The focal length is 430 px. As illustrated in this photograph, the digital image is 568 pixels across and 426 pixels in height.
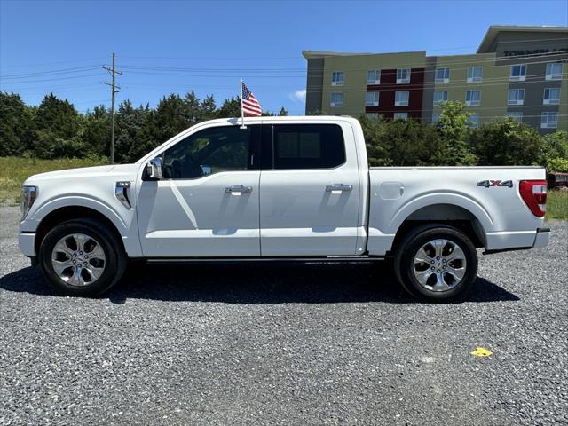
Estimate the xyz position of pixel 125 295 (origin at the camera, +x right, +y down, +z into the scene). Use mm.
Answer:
(-1792, 939, 4918)

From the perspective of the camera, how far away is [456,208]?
4898 millimetres

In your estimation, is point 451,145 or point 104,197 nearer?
point 104,197

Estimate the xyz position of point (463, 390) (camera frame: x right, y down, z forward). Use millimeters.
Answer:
(1232, 1214, 2980)

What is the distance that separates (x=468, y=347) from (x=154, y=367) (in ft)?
8.36

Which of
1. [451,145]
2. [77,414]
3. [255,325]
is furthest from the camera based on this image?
[451,145]

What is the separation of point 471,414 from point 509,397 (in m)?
0.38

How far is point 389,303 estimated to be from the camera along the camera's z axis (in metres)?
4.79

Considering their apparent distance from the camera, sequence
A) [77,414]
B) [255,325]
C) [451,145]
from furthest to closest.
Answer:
[451,145]
[255,325]
[77,414]

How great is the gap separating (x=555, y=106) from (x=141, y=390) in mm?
64564

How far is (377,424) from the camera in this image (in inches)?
102

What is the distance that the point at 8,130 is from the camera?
7494 centimetres

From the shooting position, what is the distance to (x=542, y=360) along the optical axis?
3395 millimetres

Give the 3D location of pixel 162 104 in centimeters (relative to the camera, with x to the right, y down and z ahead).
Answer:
(-1984, -1780, 7119)

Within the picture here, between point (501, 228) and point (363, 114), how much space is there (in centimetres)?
5634

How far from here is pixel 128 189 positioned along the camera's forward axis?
15.4 ft

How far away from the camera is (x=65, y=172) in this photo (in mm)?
4973

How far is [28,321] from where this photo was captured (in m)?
4.07

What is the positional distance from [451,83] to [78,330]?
6316 cm

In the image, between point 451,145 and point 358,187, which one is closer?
point 358,187

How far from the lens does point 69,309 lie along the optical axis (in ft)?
14.5

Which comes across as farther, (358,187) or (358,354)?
(358,187)

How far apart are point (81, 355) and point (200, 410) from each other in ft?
4.20
